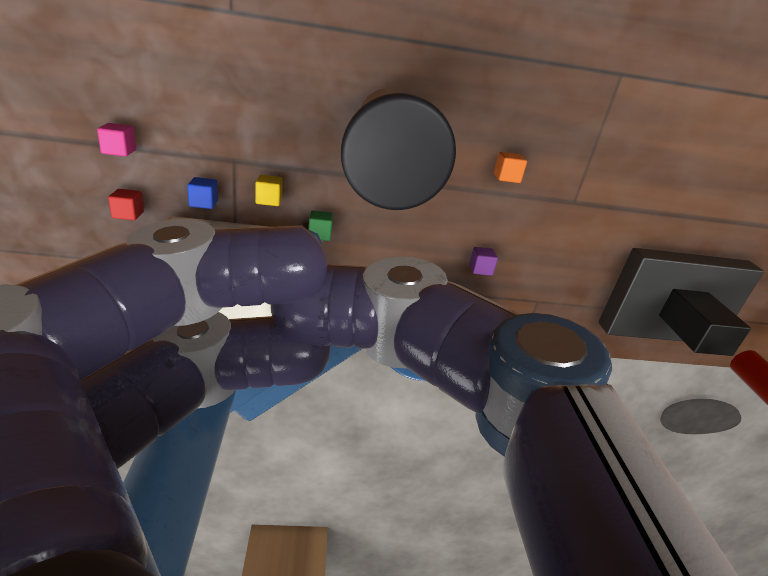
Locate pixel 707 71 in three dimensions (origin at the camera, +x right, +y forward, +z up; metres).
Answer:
(0.285, 0.419, 0.191)

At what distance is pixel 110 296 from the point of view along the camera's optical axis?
79 millimetres

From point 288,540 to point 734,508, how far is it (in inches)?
82.74

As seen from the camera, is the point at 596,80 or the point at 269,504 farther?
the point at 269,504

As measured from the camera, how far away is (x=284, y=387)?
56.97 inches

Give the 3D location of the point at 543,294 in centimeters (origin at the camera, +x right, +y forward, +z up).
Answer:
(17.9, 53.5, -0.7)

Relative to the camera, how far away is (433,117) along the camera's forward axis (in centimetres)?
29.8

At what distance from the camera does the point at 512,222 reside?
486 mm

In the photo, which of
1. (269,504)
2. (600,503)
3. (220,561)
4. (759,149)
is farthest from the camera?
(220,561)

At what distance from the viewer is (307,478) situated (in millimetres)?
1988

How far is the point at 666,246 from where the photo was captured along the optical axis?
0.511 metres

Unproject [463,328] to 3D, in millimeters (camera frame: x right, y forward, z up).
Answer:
(15, 88, -8)

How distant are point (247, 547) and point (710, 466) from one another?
204.9 cm

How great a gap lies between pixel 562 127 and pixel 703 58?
127 mm

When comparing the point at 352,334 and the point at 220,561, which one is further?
the point at 220,561

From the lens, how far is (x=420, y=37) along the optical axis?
1.291 ft

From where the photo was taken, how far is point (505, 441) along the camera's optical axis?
84mm

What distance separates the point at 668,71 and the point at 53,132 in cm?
54.2

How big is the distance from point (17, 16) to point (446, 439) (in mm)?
1823

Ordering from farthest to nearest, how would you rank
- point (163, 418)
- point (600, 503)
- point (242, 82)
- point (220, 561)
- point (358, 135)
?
point (220, 561) → point (242, 82) → point (358, 135) → point (163, 418) → point (600, 503)

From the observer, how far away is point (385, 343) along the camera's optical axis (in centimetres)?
10.2

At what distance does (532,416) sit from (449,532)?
2.474 metres

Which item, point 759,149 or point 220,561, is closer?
point 759,149
